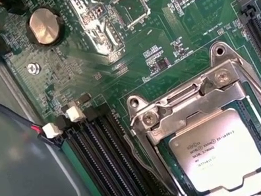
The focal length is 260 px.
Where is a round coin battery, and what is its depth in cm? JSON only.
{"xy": [43, 26], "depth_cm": 15.4}
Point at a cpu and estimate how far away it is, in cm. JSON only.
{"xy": [219, 151], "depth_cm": 14.7}
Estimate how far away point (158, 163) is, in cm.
16.3
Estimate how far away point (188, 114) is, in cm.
14.6
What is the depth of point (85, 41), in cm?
15.6
